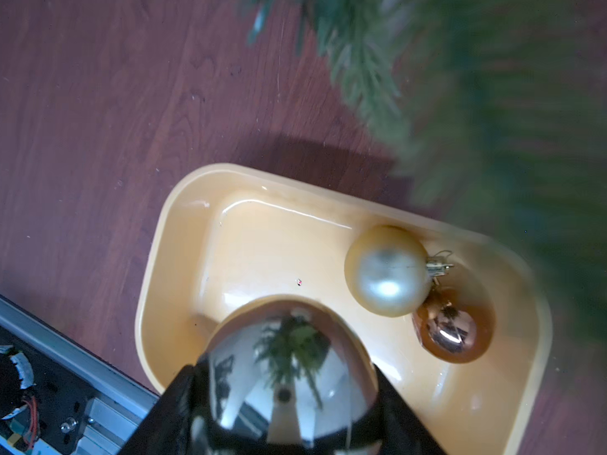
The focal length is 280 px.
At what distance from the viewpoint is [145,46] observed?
25.9 centimetres

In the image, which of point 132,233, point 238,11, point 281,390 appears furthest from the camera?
point 132,233

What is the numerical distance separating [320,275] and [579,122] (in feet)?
0.691

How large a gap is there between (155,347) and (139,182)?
149mm

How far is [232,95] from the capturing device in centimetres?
24.8

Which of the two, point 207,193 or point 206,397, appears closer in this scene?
point 206,397

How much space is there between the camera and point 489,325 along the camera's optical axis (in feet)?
0.625

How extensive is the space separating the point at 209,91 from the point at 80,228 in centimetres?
19.1

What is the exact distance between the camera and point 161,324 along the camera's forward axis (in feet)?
0.694

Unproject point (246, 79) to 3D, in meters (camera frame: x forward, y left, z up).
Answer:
(0.246, 0.053, 0.124)

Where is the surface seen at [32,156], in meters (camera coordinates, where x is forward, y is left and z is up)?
(0.285, 0.301, 0.073)

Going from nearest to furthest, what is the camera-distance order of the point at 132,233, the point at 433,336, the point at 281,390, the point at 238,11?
the point at 281,390, the point at 433,336, the point at 238,11, the point at 132,233

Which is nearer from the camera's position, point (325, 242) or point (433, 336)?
point (433, 336)

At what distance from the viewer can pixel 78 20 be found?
0.883 ft

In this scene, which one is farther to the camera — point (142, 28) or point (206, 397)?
point (142, 28)

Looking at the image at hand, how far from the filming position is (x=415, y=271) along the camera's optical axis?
0.596ft

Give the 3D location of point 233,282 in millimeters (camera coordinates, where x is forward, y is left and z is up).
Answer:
(249, 65, -46)

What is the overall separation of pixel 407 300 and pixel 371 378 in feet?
0.381

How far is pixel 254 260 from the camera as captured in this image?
24.6cm

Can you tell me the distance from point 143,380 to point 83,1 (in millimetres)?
369

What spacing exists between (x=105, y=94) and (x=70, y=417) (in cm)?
30.7

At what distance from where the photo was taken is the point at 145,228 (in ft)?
0.873

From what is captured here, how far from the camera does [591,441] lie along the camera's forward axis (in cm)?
21.7
